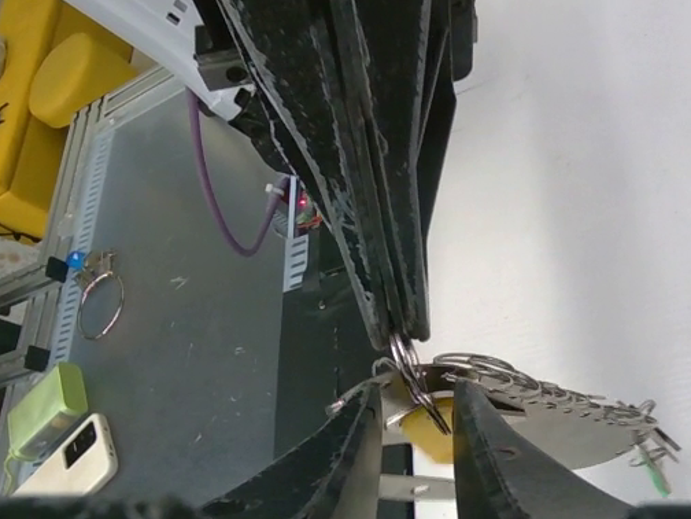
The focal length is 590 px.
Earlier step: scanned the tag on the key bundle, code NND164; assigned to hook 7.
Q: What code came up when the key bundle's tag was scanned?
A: The scanned tag code was NND164.
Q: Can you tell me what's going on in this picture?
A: Dark gripper jaws are close to some metal rings with small metal pieces hanging from them, beside a grey surface holding a ring, a light green object and a white device.
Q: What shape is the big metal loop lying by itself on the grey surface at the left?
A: A round ring.
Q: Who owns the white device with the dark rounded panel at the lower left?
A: The photo can't tell me that.
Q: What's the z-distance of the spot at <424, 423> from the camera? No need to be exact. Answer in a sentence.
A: From the lens, the spot at <424, 423> is about 7 inches away.
